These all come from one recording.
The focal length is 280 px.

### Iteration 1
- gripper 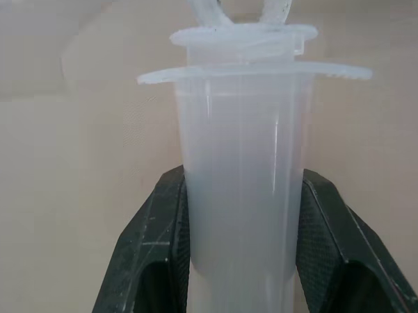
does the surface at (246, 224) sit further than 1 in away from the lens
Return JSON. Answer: {"value": true}

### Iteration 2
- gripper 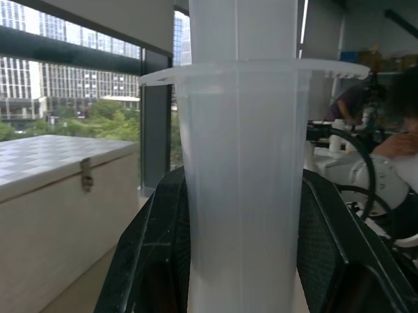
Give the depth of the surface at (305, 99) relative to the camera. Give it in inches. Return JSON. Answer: {"value_in": 2.7}
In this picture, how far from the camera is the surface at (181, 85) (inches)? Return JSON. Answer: {"value_in": 2.8}
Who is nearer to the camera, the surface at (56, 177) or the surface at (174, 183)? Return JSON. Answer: {"value": "surface at (174, 183)"}
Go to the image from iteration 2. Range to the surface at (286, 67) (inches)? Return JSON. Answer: {"value_in": 2.5}
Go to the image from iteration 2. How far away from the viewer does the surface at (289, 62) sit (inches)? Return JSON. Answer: {"value_in": 2.5}
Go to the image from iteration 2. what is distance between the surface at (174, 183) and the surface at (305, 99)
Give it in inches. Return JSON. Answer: {"value_in": 1.7}
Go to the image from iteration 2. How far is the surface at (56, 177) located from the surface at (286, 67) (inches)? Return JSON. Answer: {"value_in": 11.9}
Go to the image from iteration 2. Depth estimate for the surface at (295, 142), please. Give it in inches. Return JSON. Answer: {"value_in": 2.8}
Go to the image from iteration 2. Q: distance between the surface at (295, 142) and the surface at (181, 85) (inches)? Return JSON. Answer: {"value_in": 1.3}
